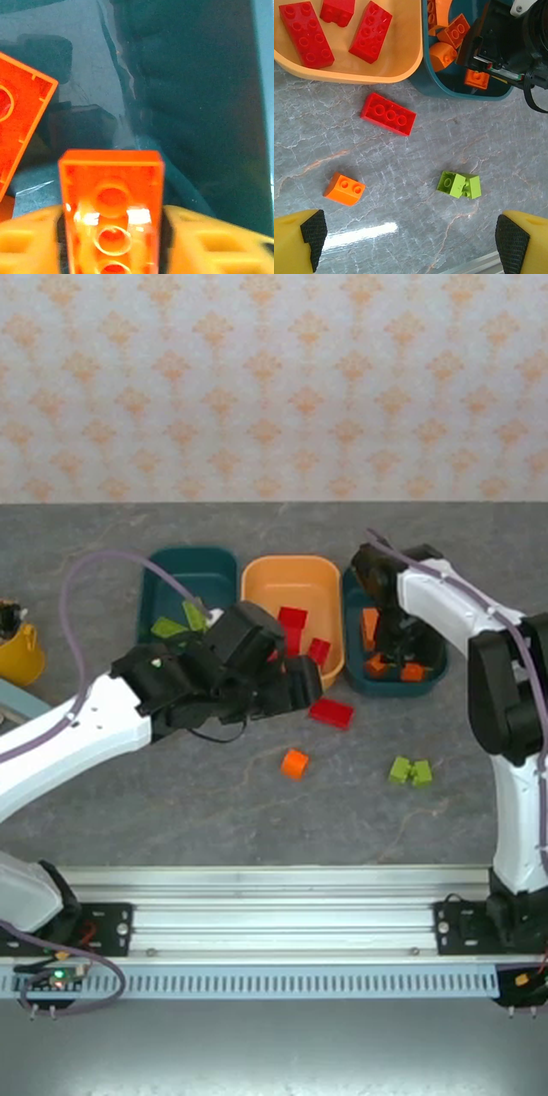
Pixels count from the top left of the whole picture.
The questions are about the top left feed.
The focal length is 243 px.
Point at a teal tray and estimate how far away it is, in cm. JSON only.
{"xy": [204, 90], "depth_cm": 7.4}
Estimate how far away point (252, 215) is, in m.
0.075
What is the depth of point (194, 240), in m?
0.065
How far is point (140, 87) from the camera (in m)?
0.107
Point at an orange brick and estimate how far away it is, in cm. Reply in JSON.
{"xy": [111, 180], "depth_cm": 7.9}
